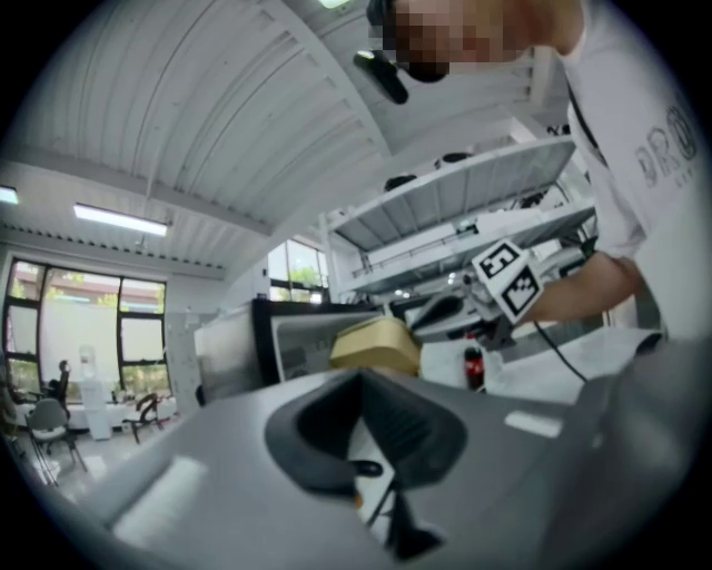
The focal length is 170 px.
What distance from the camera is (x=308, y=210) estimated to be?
197.8 cm

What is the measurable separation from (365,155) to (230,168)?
1452 mm

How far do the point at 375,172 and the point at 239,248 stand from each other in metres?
2.671

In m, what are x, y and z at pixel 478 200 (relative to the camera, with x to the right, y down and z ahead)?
(0.938, -0.637, 1.046)

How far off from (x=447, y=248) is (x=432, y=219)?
0.681m

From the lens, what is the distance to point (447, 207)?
1098mm

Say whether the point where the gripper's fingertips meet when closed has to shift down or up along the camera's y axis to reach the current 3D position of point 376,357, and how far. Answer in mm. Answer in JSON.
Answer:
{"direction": "down", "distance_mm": 55}

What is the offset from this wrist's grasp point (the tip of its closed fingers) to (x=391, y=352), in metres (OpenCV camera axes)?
(0.039, 0.041, 0.109)

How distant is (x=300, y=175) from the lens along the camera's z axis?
167.7cm

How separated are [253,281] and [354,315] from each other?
4.335 m

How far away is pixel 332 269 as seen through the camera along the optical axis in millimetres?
1015

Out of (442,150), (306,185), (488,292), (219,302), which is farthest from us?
(219,302)

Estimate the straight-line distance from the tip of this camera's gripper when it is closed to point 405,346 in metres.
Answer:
0.135

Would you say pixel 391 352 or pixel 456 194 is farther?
pixel 456 194

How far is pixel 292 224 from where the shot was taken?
7.030 feet

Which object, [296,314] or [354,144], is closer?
[296,314]

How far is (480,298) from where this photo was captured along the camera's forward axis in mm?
197

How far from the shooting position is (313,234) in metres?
5.686

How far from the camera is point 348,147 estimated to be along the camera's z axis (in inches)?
57.82

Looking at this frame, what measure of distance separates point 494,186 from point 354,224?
3.435 ft

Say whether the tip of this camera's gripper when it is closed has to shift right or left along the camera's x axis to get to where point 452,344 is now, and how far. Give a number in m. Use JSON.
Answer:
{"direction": "right", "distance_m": 0.310}

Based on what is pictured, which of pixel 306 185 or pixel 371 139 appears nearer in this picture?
pixel 371 139

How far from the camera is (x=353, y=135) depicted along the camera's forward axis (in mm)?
1343

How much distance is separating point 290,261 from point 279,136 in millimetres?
4495

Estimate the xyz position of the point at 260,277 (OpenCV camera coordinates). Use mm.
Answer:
(-2513, -159, 4068)

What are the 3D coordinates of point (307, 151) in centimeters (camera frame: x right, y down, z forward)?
(-50.0, -134.9, 142.3)

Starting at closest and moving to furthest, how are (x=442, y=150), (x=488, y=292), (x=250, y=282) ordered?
(x=488, y=292) → (x=442, y=150) → (x=250, y=282)
